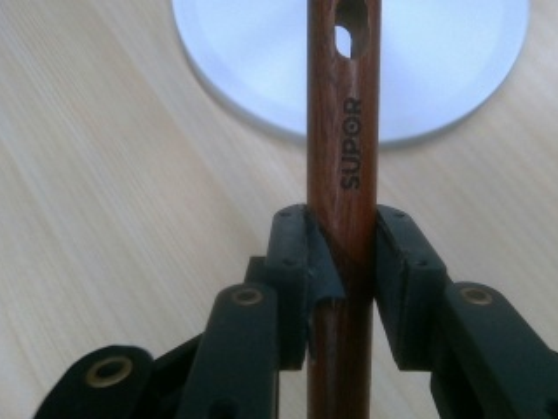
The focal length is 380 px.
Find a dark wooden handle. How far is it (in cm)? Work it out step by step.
Location: (342, 74)
Opposite edges: (309, 208), (376, 209)
Size in pixels = √((376 - 309)² + (209 - 208)²) = 67 px
True size ≈ 1.6 cm
Depth = focal length × true size / size in pixels = 380 × 1.6 / 67 = 9.1 cm
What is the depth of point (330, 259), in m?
0.09
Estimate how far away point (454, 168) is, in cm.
20.5
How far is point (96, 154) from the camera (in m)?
0.20
